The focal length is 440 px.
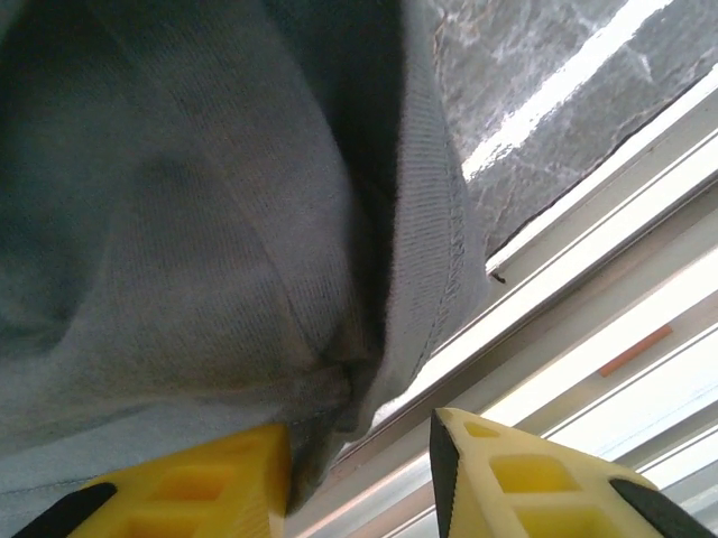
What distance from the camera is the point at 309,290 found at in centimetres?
8.4

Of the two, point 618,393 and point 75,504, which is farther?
point 618,393

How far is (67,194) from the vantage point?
0.09 meters

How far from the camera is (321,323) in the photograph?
88 millimetres

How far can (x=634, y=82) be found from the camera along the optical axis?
0.281 ft

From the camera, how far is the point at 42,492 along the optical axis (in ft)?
0.40

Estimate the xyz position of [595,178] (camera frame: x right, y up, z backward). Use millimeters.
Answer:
(52, 20, -94)

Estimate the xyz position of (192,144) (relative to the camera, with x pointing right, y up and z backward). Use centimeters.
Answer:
(-2.9, 2.3, -7.9)

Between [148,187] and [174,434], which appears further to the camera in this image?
[174,434]

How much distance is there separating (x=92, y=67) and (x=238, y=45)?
27 millimetres

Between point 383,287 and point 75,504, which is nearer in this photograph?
point 75,504

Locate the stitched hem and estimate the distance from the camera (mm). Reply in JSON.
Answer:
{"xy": [432, 258], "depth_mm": 86}

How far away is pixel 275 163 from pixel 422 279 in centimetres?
3.5

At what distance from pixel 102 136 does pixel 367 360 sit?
0.07m

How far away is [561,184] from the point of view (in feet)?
0.31

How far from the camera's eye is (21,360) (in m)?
0.09

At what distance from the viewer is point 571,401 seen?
11.2 centimetres
